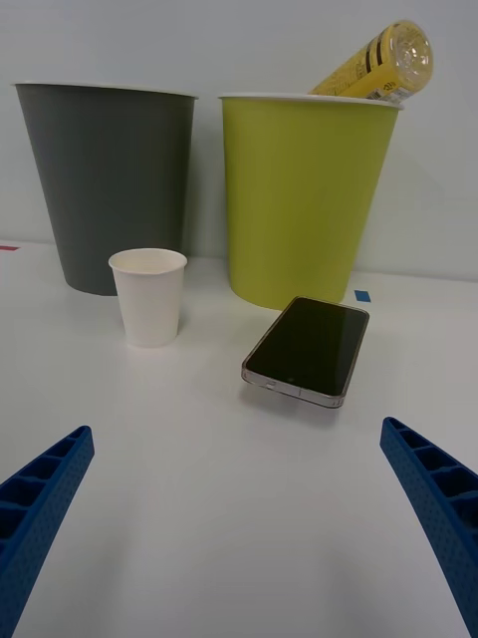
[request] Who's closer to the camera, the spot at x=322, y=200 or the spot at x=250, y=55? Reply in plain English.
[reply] Going with the spot at x=322, y=200.
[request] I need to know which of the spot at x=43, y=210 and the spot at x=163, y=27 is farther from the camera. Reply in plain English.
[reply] The spot at x=43, y=210, by depth.
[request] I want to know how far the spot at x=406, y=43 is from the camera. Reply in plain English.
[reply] Looks like 0.349m.
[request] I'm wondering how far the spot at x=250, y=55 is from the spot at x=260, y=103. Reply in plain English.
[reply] My estimate is 0.175m.
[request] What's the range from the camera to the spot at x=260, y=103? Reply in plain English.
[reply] 0.371m from the camera.
